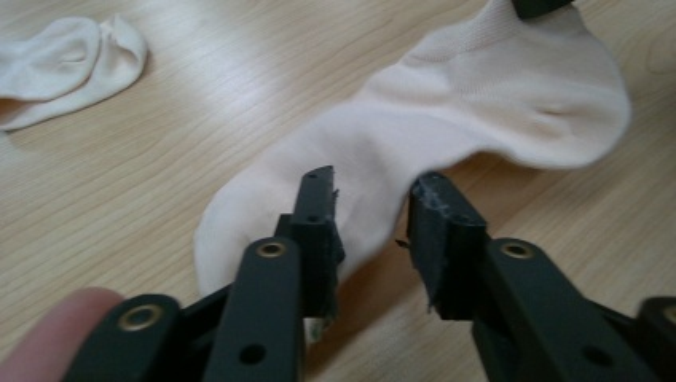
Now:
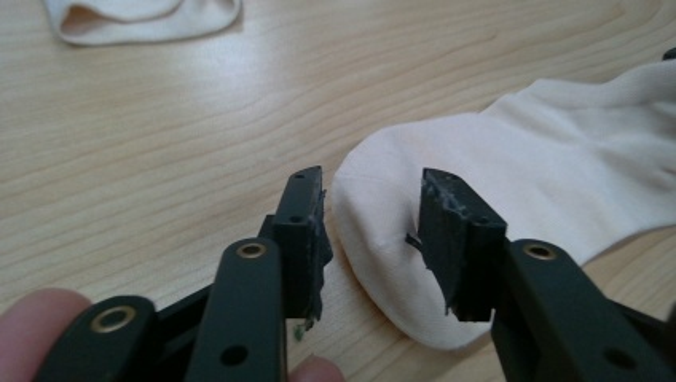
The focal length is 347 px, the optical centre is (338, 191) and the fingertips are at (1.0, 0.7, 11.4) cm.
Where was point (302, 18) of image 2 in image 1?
[204, 53]
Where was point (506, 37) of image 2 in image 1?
[402, 17]
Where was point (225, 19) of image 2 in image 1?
[133, 75]
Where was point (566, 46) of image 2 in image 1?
[466, 10]
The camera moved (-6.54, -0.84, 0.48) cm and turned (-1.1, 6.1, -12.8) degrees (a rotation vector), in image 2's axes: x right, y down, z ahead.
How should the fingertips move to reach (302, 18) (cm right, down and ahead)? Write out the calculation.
In image 1: (204, 53)
Lens distortion: small
Without the rotation = (204, 53) rotated by (1.1, -6.1, 12.8) degrees = (196, 7)
Shift in x = 196 - 302 = -106 px
Pixels from centre = 196 - 338 = -142 px
Depth = (focal length × move right - pixels from centre × move ahead) / shift = (347 × (-6.54) - (-142) × 0.48) / (-106) = (-2269.38 - (-68.16)) / (-106) = -2201.22 / (-106) = 20.8 cm
Right of the camera = (x - centre x) × depth / focal length = (302 - 338) × 20.8 / 347 = -2.2 cm
Down from the camera = (y - centre y) × depth / focal length = (18 - 191) × 20.8 / 347 = -10.4 cm
From the fingertips = (right, down, depth) - fingertips = (-2.2, -10.4, 20.8) - (1.0, 0.7, 11.4) = (-3.2, -11.1, 9.4) cm
Between the fingers? no
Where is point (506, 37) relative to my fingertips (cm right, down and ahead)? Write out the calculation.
In image 1: (402, 17)
Lens distortion: small
Without the rotation = (402, 17) rotated by (1.1, -6.1, 12.8) degrees = (402, 26)
Shift in x = 402 - 506 = -104 px
Pixels from centre = 402 - 338 = 64 px
Depth = (focal length × move right - pixels from centre × move ahead) / shift = (347 × (-6.54) - 64 × 0.48) / (-104) = (-2269.38 - 30.72) / (-104) = -2300.1 / (-104) = 22.1 cm
Right of the camera = (x - centre x) × depth / focal length = (506 - 338) × 22.1 / 347 = 10.7 cm
Down from the camera = (y - centre y) × depth / focal length = (37 - 191) × 22.1 / 347 = -9.8 cm
From the fingertips = (right, down, depth) - fingertips = (10.7, -9.8, 22.1) - (1.0, 0.7, 11.4) = (9.7, -10.5, 10.7) cm
Between the fingers? no
